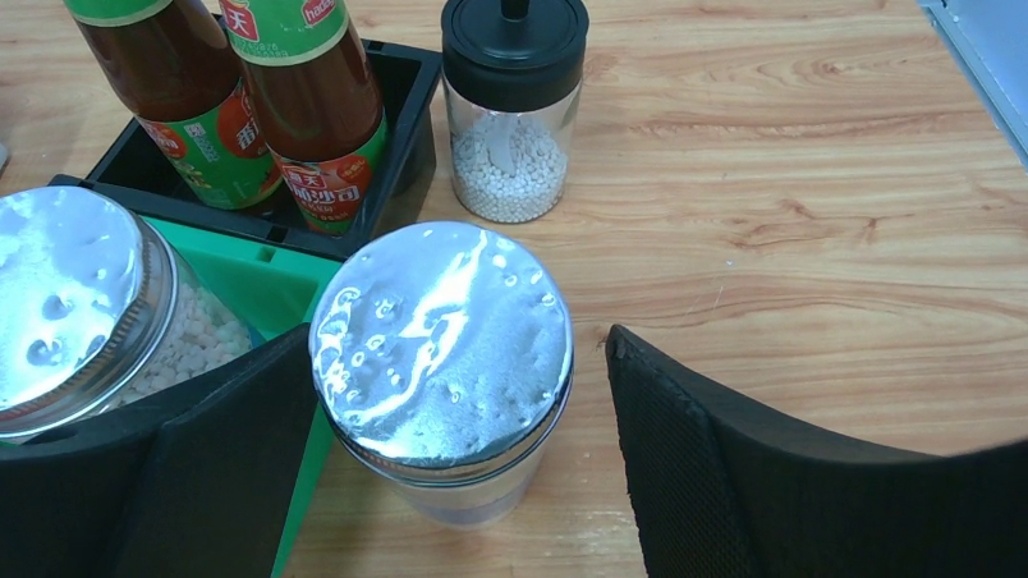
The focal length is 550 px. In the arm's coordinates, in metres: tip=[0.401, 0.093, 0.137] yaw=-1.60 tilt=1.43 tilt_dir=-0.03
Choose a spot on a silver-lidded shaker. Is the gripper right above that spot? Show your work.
Silver-lidded shaker: at (85, 321)
Spot straight below the gripper: (458, 339)
Offset right in the picture ~ -0.077 m
Offset up in the picture ~ -0.011 m, ignoring height (the point only appears above the landing spot because of the viewpoint)
Picture right, in the arm's axes = (cos(yaw), sin(yaw)) = (cos(-1.60), sin(-1.60)) = (-0.029, -1.000)
Picture up, in the arm's axes = (-sin(yaw), cos(yaw)) = (1.000, -0.029)
Move = offset right * picture right + offset up * picture up = -0.077 * (-0.029, -1.000) + (-0.011) * (1.000, -0.029) = (-0.009, 0.077) m
Goal = tip + move = (0.401, 0.093) + (-0.009, 0.077) = (0.392, 0.170) m
Distance to move = sqrt((-0.009)**2 + 0.077**2) = 0.078 m
Lined up (within 0.02 m)? 0.078 >= 0.02, so no
